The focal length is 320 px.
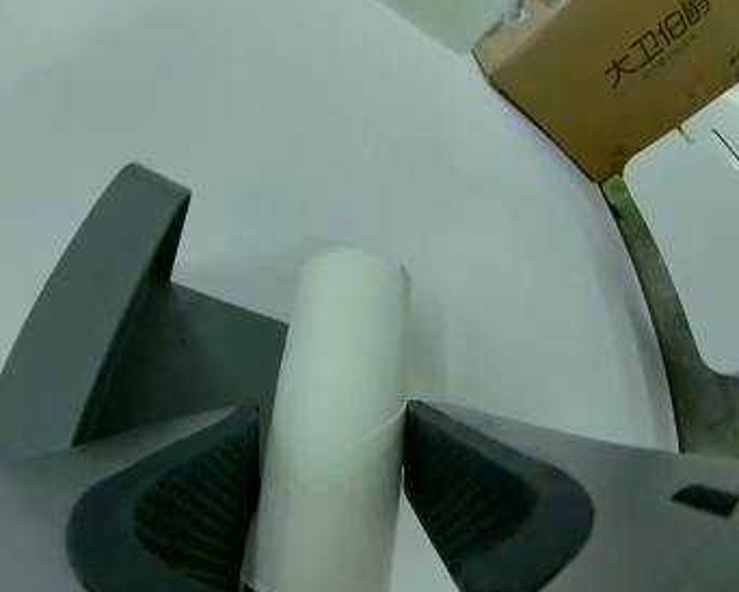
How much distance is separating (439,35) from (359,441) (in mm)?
185

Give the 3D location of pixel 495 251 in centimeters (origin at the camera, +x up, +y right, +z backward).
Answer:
(5.1, 15.3, -38.4)

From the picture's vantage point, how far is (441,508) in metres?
0.084

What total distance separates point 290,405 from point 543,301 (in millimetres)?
407

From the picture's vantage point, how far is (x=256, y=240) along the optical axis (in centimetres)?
20.2

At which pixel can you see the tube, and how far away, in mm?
[336, 411], 86 mm

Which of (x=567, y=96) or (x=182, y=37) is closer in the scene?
(x=182, y=37)

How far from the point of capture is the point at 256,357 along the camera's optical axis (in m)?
0.173

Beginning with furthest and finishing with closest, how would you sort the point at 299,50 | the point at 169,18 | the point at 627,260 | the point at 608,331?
the point at 627,260 → the point at 608,331 → the point at 299,50 → the point at 169,18

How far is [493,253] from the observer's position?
0.379m

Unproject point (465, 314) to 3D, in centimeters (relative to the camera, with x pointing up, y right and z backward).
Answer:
(-1.8, 8.9, -30.2)

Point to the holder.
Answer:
(102, 325)

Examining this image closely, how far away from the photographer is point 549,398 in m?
0.339

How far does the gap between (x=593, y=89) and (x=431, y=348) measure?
0.903m

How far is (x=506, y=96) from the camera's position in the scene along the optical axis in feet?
2.489

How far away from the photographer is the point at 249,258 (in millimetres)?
195

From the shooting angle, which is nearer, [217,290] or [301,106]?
[217,290]

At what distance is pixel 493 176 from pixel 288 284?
1.339 feet

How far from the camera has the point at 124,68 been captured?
0.582 feet
